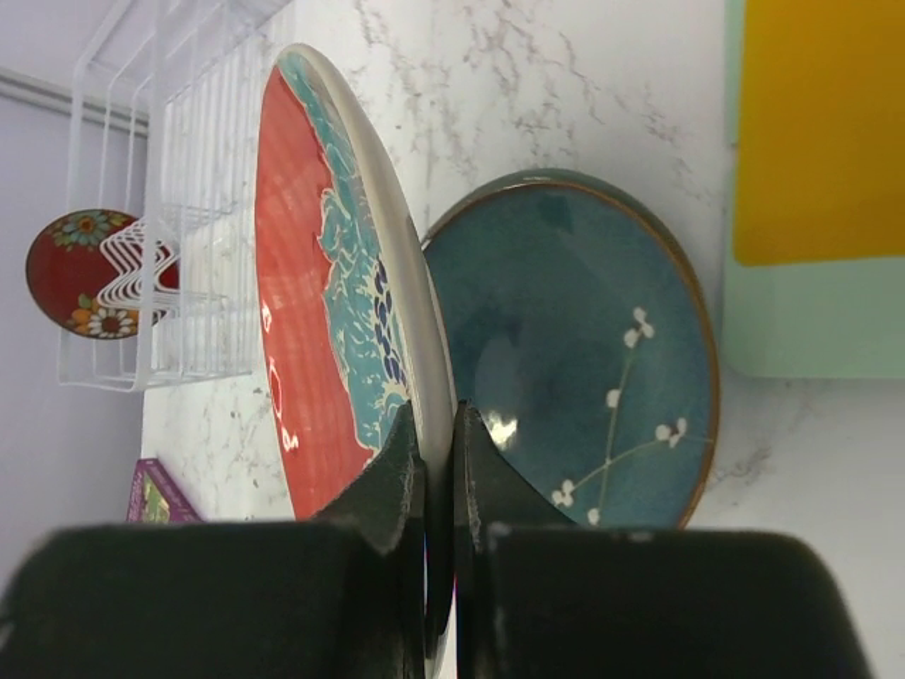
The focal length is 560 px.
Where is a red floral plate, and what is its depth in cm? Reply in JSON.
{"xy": [67, 268], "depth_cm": 65.0}
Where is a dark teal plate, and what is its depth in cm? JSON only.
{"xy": [583, 352], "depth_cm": 27.6}
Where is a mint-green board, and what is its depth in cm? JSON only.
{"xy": [827, 318], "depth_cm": 21.4}
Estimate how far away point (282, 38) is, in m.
0.560
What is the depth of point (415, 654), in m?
0.069
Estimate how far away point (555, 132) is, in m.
0.321
